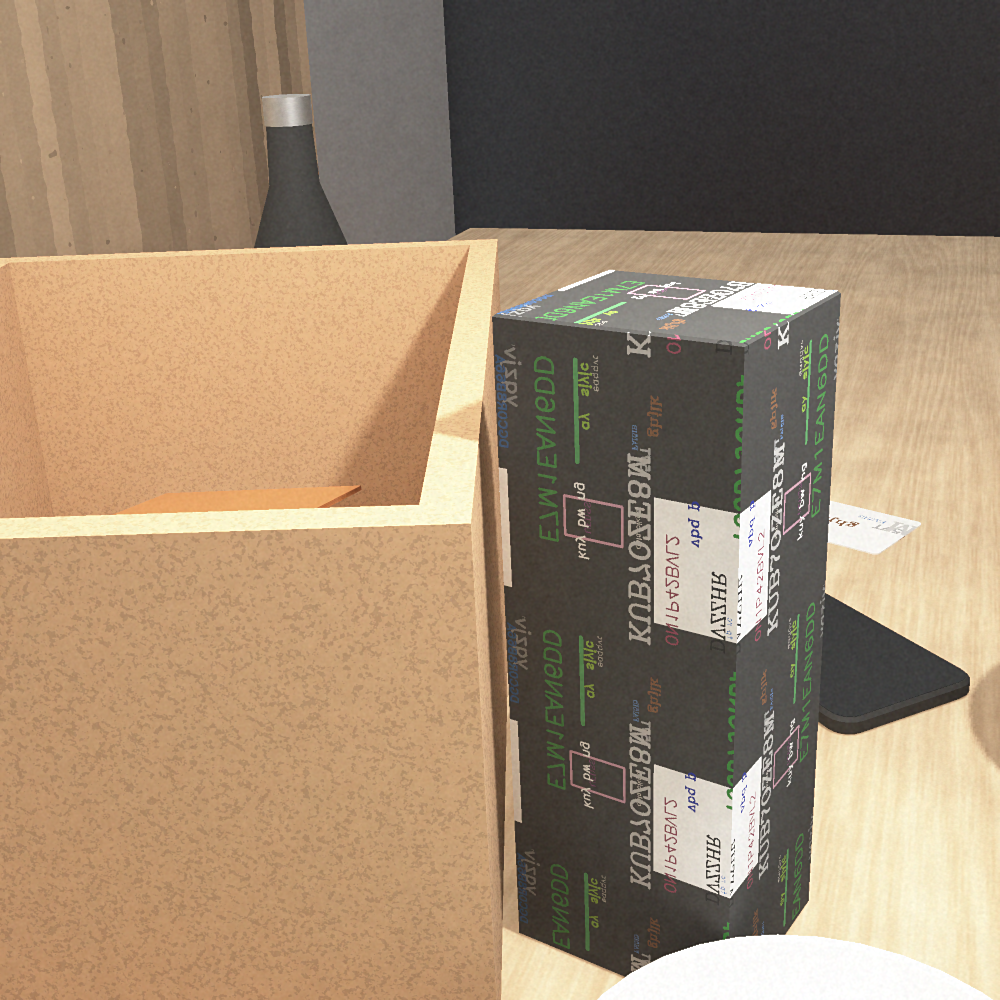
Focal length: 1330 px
(1) Estimate how far the box at (664, 605) lies from the surface at (799, 914) in the physical scene. Report lengths in millimetres. A rough figure will do.
Solution: 146 millimetres
(2) For this photo, is the surface at (866, 743) or the box at (664, 605) closer to the camera?
Solution: the box at (664, 605)
(3) please estimate depth for the surface at (710, 582)
Report lengths in millimetres. A rough figure will do.
Solution: 348 millimetres
(4) How far from the surface at (904, 173) is the surface at (710, 582), in millimetres? A rough figure will do.
Solution: 2679 millimetres
(5) The surface at (359, 428) closer than 1700 millimetres to the lens?
Solution: yes
(6) I'd like to know the distance between the surface at (866, 743) and the surface at (505, 558). Report lengths in millimetres. A rough figure will do.
Solution: 223 millimetres
(7) Does the surface at (505, 558) or the surface at (904, 173) sit farther from the camera?
Solution: the surface at (904, 173)
